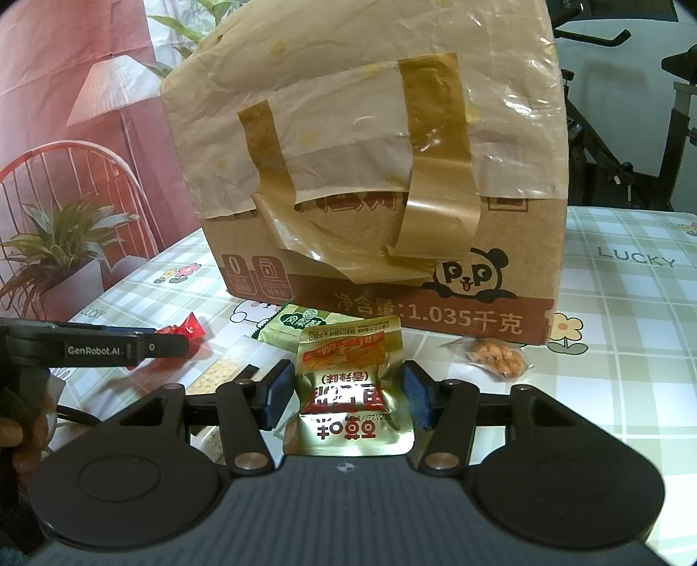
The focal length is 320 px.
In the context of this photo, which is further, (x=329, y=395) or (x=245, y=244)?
(x=245, y=244)

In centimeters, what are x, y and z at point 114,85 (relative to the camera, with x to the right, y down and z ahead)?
(-44.6, -39.0, 41.3)

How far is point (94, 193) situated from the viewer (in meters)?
0.444

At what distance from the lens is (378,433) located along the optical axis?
10.7cm

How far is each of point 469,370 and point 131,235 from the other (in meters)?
0.620

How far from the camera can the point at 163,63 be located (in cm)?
48.2

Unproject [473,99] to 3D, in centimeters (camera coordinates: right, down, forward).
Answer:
(5.5, -8.2, 11.6)

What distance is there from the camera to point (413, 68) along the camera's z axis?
0.393ft

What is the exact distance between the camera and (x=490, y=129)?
0.120 m

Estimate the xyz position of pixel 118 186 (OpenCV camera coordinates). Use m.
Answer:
(-0.430, -0.193, 0.483)

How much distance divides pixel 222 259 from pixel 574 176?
1.206 meters

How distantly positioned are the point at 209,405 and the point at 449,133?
0.142m

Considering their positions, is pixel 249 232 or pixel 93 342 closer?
pixel 93 342

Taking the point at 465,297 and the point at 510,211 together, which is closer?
the point at 510,211

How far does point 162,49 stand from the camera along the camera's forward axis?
18.37 inches

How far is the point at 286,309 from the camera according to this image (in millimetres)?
243

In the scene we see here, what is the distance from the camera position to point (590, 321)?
171 mm

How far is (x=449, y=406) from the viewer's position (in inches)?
3.07

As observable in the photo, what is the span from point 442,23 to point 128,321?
1.352 feet

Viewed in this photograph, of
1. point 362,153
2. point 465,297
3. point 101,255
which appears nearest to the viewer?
point 362,153

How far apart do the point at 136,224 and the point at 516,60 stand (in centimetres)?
64.8

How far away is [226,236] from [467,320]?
0.200 meters

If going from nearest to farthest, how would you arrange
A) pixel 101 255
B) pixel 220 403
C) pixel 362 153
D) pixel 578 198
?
pixel 220 403 < pixel 362 153 < pixel 101 255 < pixel 578 198
